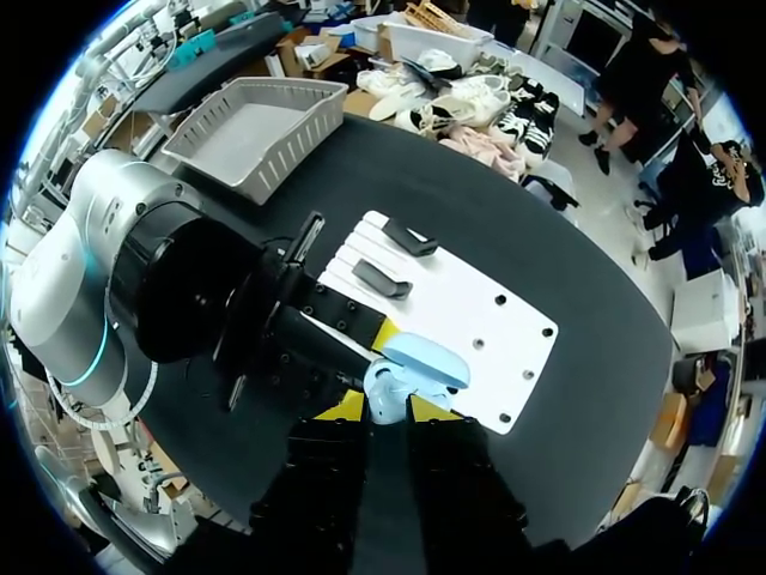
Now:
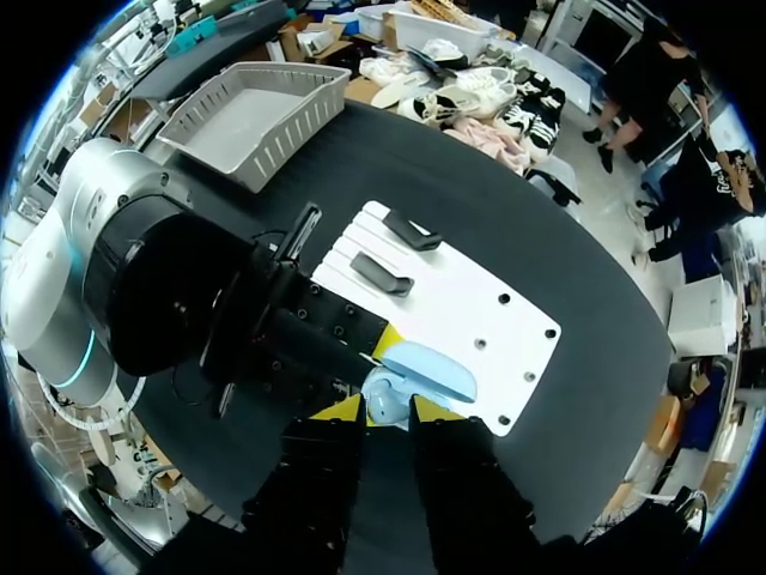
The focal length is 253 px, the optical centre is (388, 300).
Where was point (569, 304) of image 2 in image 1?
[566, 304]
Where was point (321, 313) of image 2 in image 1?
[325, 309]
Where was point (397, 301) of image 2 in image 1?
[397, 304]
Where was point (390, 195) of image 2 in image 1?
[389, 205]
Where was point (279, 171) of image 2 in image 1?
[282, 184]
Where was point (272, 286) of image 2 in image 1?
[281, 285]
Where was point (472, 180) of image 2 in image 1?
[466, 187]
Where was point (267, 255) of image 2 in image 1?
[276, 258]
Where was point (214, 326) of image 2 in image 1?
[228, 322]
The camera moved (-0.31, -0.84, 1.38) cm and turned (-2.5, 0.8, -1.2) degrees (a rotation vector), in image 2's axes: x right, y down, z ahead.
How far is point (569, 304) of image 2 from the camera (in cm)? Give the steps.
Same point in image 1: (566, 304)
Lens distortion: too large to triangulate
Estimated depth ~ 28.6 cm
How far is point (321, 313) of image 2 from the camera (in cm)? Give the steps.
Same point in image 1: (325, 309)
Lens distortion: small
Corrected for the turn = (325, 309) rotated by (2.5, -0.8, 1.2) degrees = (321, 297)
Shift in y = 297 - 313 = -16 px
Pixels from centre = 297 - 300 = -3 px
Depth = (focal length * move down - pixels from centre * move ahead) / shift = (253 * (-0.84) - (-3) * 1.38) / (-16) = (-212.52 - (-4.14)) / (-16) = -208.38 / (-16) = 13.0 cm
